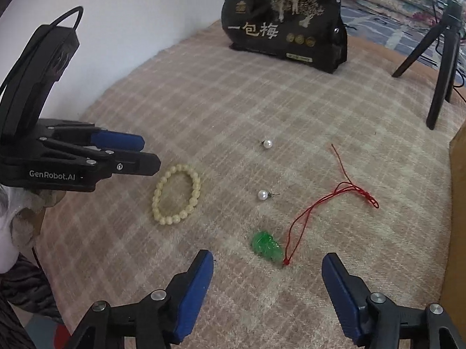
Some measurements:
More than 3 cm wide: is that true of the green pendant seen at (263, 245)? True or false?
false
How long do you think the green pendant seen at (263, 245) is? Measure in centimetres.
2.7
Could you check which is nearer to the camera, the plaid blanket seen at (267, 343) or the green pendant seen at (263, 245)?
plaid blanket
